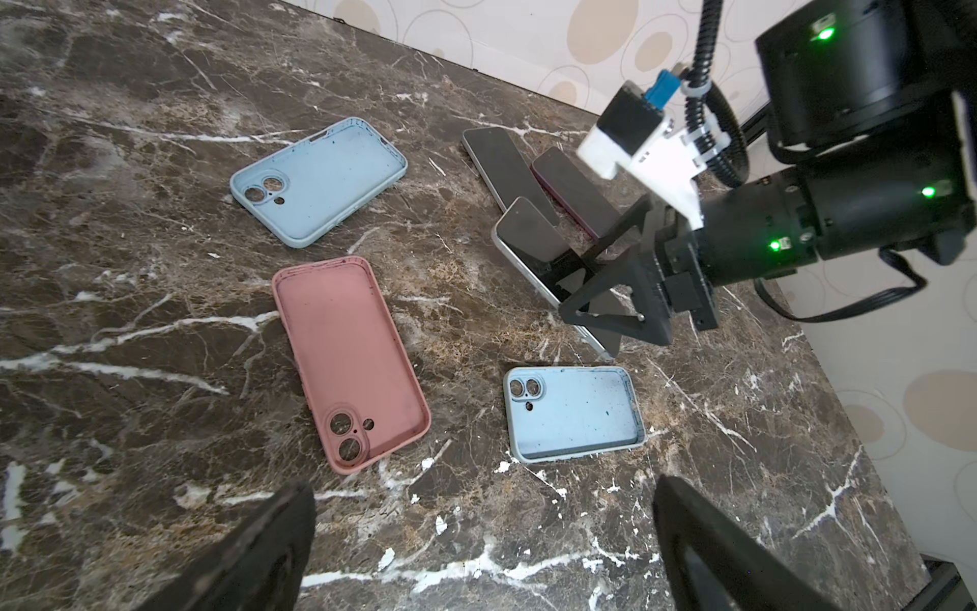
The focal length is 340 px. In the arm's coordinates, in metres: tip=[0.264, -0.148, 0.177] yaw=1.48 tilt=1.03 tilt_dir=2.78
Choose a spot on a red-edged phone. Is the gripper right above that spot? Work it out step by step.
Red-edged phone: at (571, 185)
Spot straight below the gripper: (375, 509)
Error right in the image ≈ 0.202 m
Error up in the image ≈ 0.356 m
Image right, in the arm's axes = (cos(yaw), sin(yaw)) = (cos(1.48), sin(1.48)) = (0.091, 0.996)
Image up, in the arm's axes = (-sin(yaw), cos(yaw)) = (-0.996, 0.091)
Move = error right × image right + error up × image up = 0.202 × (0.091, 0.996) + 0.356 × (-0.996, 0.091) = (-0.336, 0.234) m
Target = tip + move = (0.264, -0.148) + (-0.336, 0.234) = (-0.072, 0.086) m
Length of the move = √((-0.336)² + 0.234²) = 0.409 m
Lined up (within 0.02 m)? 0.409 ≥ 0.02, so no
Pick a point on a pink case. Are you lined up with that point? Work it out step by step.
Pink case: at (349, 359)
Spot straight below the gripper: (375, 509)
Error right in the image ≈ -0.034 m
Error up in the image ≈ 0.092 m
Image right, in the arm's axes = (cos(yaw), sin(yaw)) = (cos(1.48), sin(1.48)) = (0.091, 0.996)
Image up, in the arm's axes = (-sin(yaw), cos(yaw)) = (-0.996, 0.091)
Move = error right × image right + error up × image up = -0.034 × (0.091, 0.996) + 0.092 × (-0.996, 0.091) = (-0.095, -0.025) m
Target = tip + move = (0.264, -0.148) + (-0.095, -0.025) = (0.169, -0.173) m
Length of the move = √((-0.095)² + (-0.025)²) = 0.098 m
Lined up (within 0.02 m)? 0.098 ≥ 0.02, so no
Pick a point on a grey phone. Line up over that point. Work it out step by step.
Grey phone: at (503, 159)
Spot straight below the gripper: (375, 509)
Error right in the image ≈ 0.098 m
Error up in the image ≈ 0.350 m
Image right, in the arm's axes = (cos(yaw), sin(yaw)) = (cos(1.48), sin(1.48)) = (0.091, 0.996)
Image up, in the arm's axes = (-sin(yaw), cos(yaw)) = (-0.996, 0.091)
Move = error right × image right + error up × image up = 0.098 × (0.091, 0.996) + 0.350 × (-0.996, 0.091) = (-0.340, 0.129) m
Target = tip + move = (0.264, -0.148) + (-0.340, 0.129) = (-0.076, -0.019) m
Length of the move = √((-0.340)² + 0.129²) = 0.364 m
Already lined up (within 0.02 m)? 0.364 ≥ 0.02, so no
